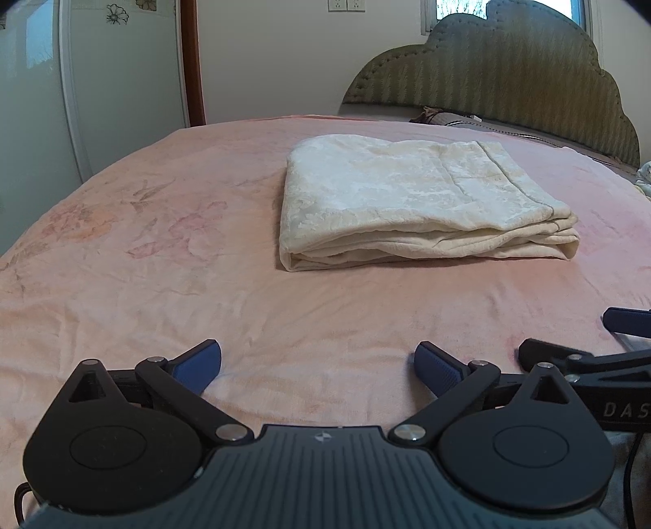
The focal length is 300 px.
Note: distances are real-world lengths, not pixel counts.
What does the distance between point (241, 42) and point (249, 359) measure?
5.091ft

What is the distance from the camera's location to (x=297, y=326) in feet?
0.54

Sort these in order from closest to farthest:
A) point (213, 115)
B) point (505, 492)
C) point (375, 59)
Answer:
point (505, 492), point (375, 59), point (213, 115)

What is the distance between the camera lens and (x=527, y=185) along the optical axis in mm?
257

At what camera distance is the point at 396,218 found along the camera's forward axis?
0.18 m

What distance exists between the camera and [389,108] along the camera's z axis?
126.5 cm

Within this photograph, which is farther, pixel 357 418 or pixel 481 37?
pixel 481 37

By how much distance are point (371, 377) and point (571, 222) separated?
24.3 cm

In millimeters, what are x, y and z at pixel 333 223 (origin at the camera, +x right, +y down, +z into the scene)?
(6, -31, 185)

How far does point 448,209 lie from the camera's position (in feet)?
0.69

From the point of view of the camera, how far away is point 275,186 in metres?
0.31

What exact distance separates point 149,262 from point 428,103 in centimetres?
142.2

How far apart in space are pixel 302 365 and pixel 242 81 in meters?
1.53

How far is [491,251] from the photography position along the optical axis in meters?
0.21

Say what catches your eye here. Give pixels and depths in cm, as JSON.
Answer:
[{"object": "dark striped pillow", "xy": [459, 119], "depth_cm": 104.3}, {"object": "scalloped olive-green upholstered headboard", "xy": [508, 73], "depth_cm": 104.2}, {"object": "pink floral bedspread", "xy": [162, 285], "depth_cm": 18.7}]

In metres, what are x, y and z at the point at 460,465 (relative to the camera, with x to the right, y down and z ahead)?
(0.028, 0.038, 0.047)

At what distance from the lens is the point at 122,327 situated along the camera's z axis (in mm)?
152

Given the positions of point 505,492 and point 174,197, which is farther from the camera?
point 174,197
